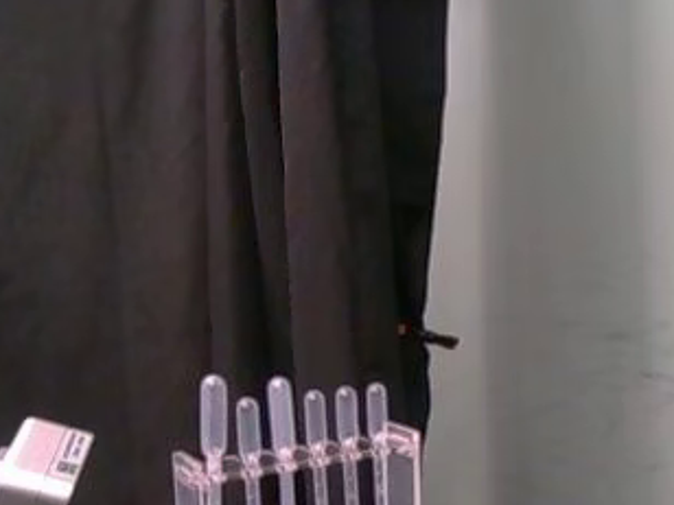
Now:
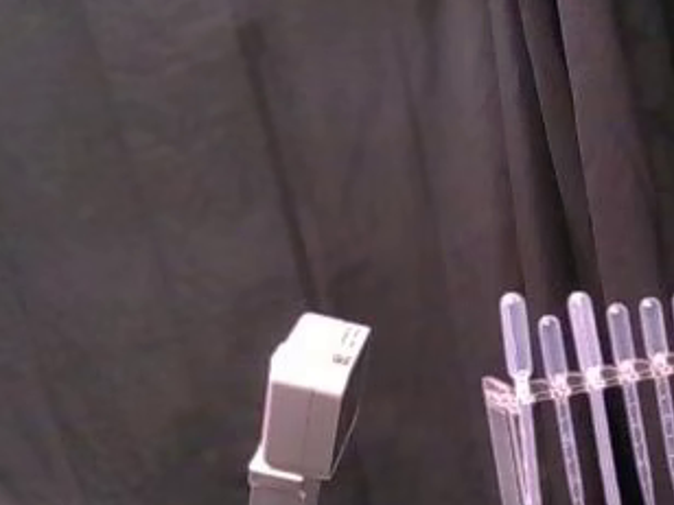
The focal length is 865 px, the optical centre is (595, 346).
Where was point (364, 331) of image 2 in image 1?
[84, 435]
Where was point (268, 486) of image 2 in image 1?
out of view
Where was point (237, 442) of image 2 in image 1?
out of view
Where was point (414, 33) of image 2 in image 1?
[115, 61]
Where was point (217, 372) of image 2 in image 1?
out of view
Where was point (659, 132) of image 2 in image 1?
[366, 211]
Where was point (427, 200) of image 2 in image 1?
[109, 233]
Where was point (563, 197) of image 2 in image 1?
[262, 257]
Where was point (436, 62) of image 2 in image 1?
[137, 94]
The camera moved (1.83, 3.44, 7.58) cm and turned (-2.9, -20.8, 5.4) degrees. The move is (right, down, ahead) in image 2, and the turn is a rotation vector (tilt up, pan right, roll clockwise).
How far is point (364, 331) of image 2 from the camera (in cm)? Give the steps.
Match in image 1: (84, 435)
Lens distortion: small
Without the rotation = (84, 435) rotated by (2.9, 20.8, -5.4) degrees = (454, 410)
Shift in x = 454 − 364 = 90 px
Pixels from centre = 454 − 595 = -141 px
Depth = (focal length × move right − pixels from centre × move ahead) / shift = (865 × 1.83 − (-141) × 7.58) / 90 = (1582.95 − (-1068.78)) / 90 = 2651.73 / 90 = 29.5 cm
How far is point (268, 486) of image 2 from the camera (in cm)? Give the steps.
Match in image 1: out of view, so can't triangulate
Depth ≈ 28.8 cm
